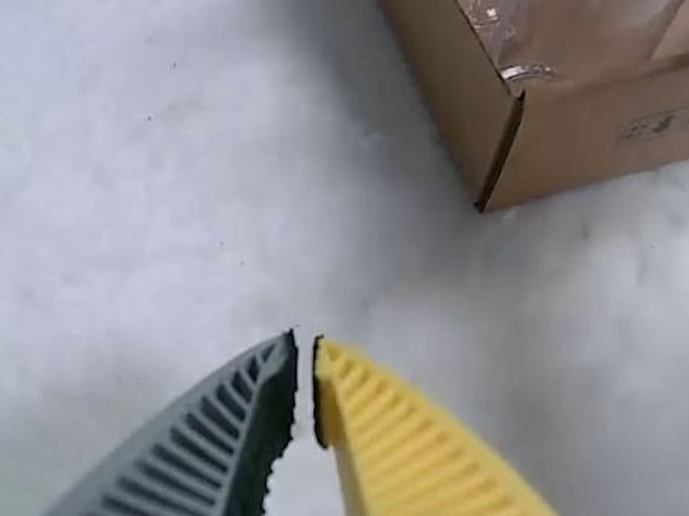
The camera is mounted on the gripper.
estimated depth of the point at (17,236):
19.6 centimeters
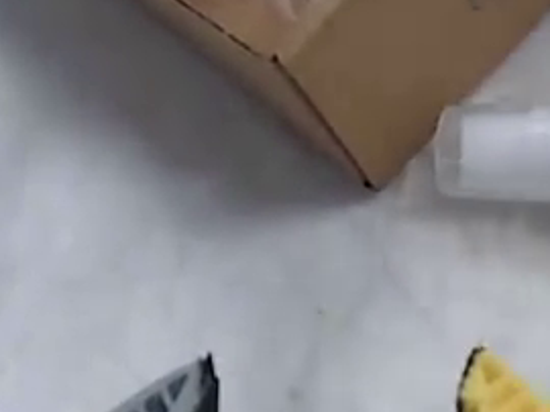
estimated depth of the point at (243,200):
20.8 centimeters
